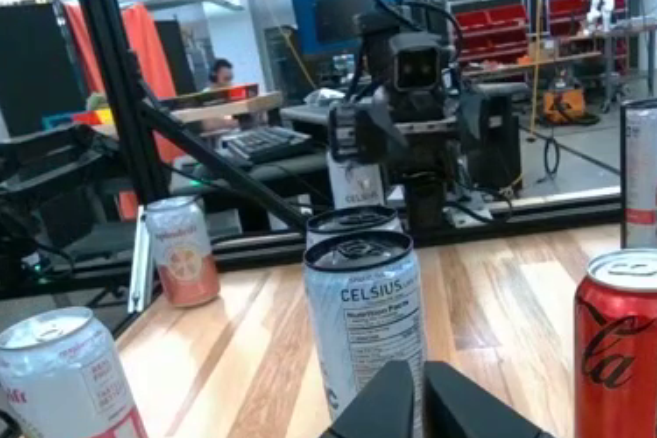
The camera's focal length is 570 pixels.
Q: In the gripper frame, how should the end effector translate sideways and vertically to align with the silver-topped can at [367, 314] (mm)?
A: It's 9 millimetres to the left and 52 millimetres down in the gripper's frame.
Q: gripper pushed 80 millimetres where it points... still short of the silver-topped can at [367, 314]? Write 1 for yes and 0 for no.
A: 1
